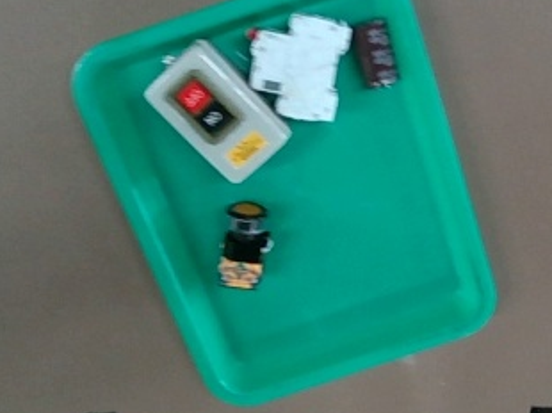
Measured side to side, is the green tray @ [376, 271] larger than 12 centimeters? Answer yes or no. yes
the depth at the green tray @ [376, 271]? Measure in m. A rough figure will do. 0.60 meters
